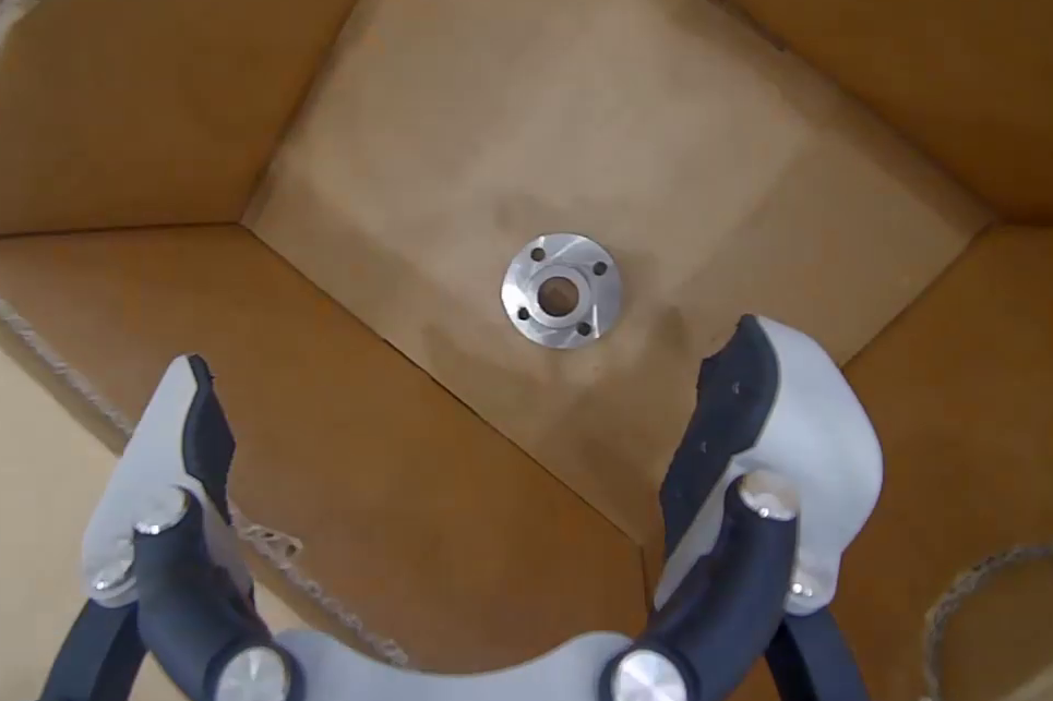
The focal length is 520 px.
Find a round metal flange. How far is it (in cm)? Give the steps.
Pixel: (560, 292)
Opposite edges: (502, 291), (620, 291)
Size in pixels = 620 - 502 = 118 px
True size ≈ 5.7 cm
Distance from the camera = focal length * true size / size in pixels = 520 * 5.7 / 118 = 25.1 cm
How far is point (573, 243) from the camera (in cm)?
24.6
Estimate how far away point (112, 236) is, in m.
0.216
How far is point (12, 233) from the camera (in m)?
0.181
